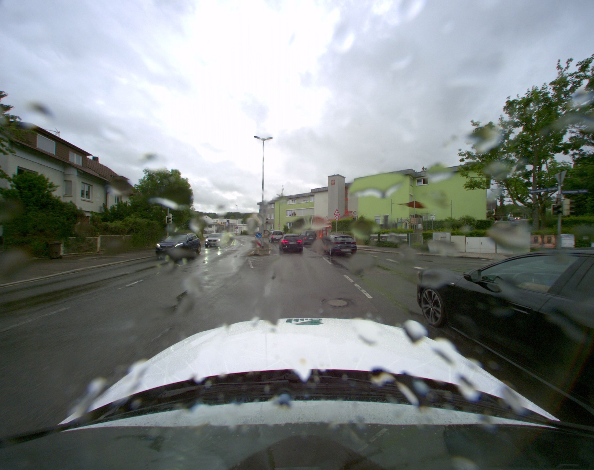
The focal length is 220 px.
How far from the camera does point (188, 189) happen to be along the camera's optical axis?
2494cm

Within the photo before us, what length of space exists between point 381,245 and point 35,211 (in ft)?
80.1

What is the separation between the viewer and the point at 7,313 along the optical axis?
10.9 metres

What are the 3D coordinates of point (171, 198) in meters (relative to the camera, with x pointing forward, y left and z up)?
(23.04, 13.42, 3.55)

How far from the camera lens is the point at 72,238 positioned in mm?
13513

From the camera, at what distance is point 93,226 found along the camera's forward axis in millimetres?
15041

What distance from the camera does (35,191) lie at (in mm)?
11846

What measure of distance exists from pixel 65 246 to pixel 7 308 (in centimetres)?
367

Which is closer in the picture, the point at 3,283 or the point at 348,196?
the point at 3,283

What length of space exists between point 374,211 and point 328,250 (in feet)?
88.0

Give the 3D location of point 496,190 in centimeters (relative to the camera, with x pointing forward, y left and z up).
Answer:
(1956, -1723, 377)

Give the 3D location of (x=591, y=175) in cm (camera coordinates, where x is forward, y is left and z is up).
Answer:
(1388, -1812, 359)

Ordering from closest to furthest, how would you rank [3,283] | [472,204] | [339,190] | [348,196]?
[3,283] → [472,204] → [339,190] → [348,196]

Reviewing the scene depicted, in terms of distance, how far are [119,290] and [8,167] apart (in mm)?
17354

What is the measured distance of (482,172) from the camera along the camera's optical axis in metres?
17.7

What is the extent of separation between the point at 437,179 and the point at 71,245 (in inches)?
1662

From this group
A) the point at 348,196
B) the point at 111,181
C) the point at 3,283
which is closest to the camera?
the point at 3,283

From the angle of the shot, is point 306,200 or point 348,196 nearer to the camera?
point 348,196

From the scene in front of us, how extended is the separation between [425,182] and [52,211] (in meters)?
45.5

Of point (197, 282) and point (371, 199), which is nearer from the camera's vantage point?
point (197, 282)

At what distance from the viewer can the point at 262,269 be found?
941cm

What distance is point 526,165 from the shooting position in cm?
2320

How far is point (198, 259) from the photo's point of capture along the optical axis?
13.4m
